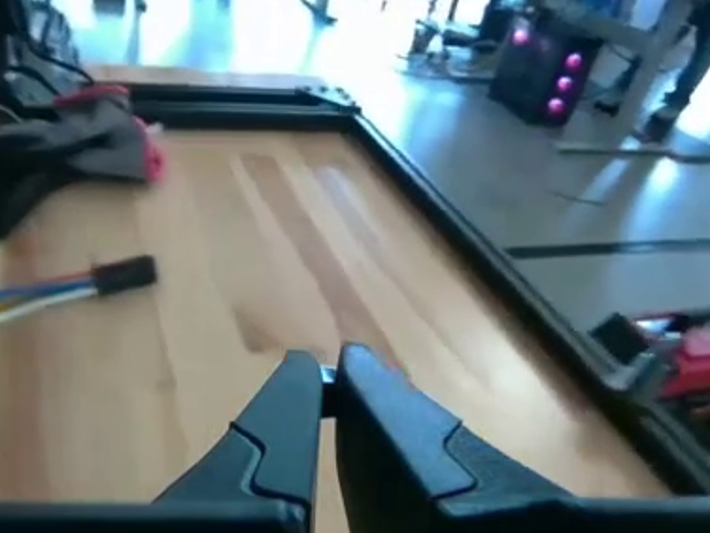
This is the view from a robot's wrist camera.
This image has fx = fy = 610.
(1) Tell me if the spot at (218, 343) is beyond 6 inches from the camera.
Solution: yes
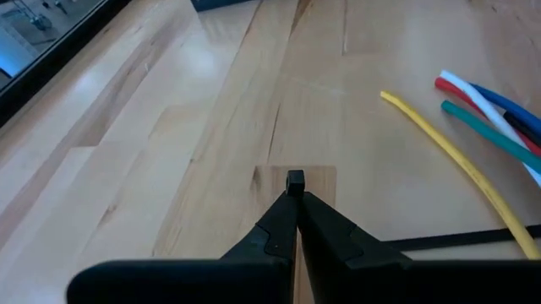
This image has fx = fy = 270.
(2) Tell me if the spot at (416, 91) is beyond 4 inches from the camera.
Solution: yes
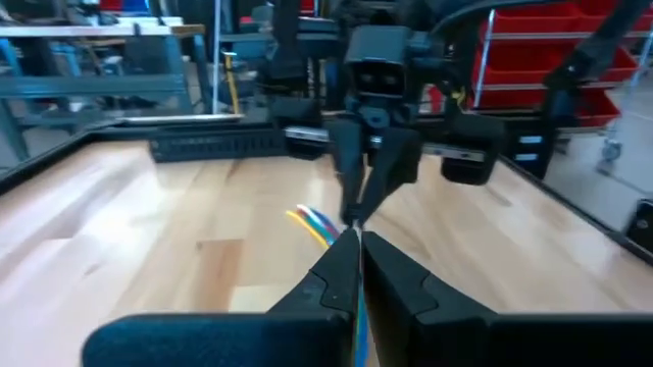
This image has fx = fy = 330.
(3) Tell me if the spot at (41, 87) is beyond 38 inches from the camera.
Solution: yes
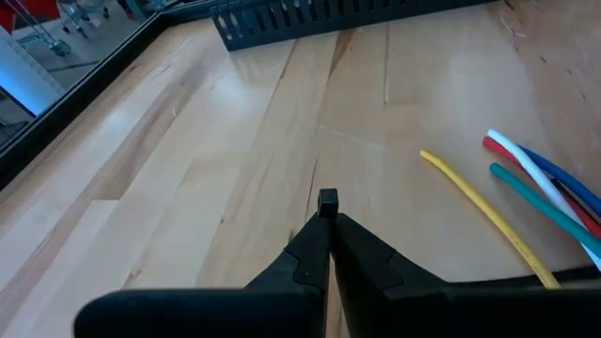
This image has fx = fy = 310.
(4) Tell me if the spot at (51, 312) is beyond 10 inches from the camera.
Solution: no
